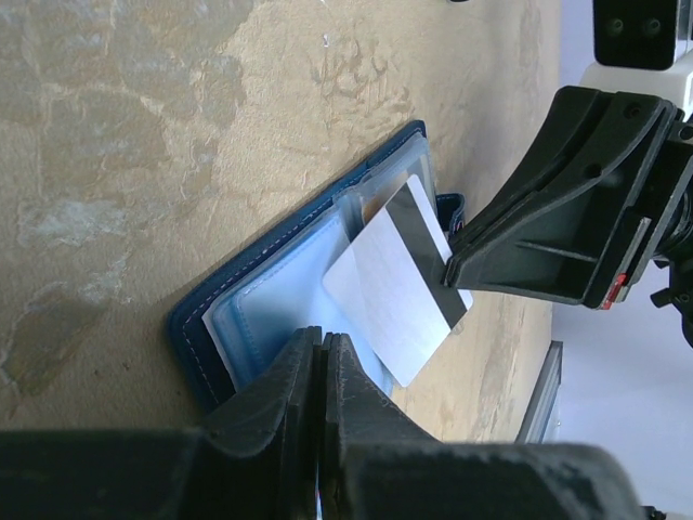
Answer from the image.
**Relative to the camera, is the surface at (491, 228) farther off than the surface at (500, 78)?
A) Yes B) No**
B)

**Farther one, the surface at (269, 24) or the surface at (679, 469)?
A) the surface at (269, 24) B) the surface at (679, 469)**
B)

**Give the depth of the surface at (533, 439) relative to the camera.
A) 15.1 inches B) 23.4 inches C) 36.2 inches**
B)

